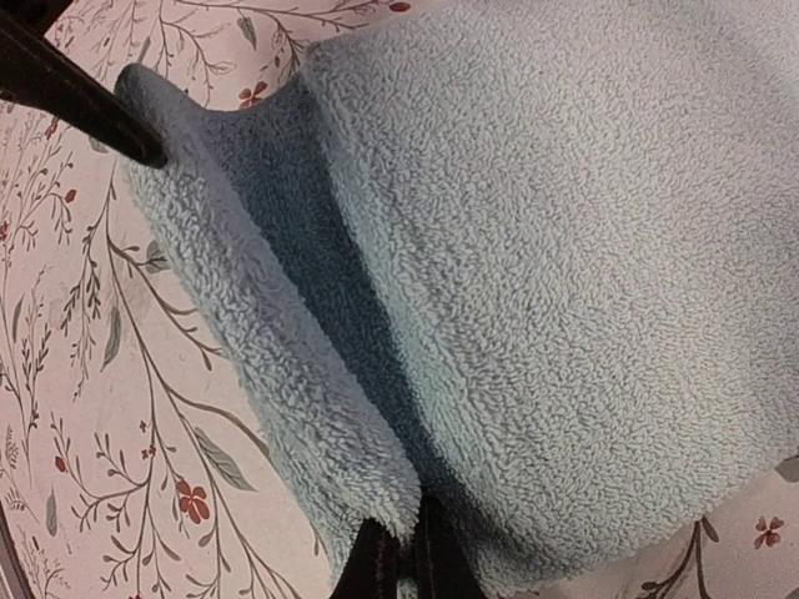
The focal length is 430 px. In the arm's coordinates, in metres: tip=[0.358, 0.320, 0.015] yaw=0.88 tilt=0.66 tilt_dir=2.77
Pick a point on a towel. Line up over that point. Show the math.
Towel: pixel (487, 261)
Going straight down, the gripper lands at: (407, 514)
Error right in the image: about 0.021 m
Error up in the image: about 0.060 m
Image right, in the arm's axes = (cos(yaw), sin(yaw)) = (cos(0.88), sin(0.88)) = (0.637, 0.771)
Image up, in the arm's axes = (-sin(yaw), cos(yaw)) = (-0.771, 0.637)
Move = error right * image right + error up * image up = 0.021 * (0.637, 0.771) + 0.060 * (-0.771, 0.637) = (-0.033, 0.054) m
Target = tip + move = (0.358, 0.320) + (-0.033, 0.054) = (0.325, 0.374) m
Distance to move = sqrt((-0.033)^2 + 0.054^2) = 0.063 m
Lined up before the move (within 0.02 m)? 0.063 >= 0.02, so no
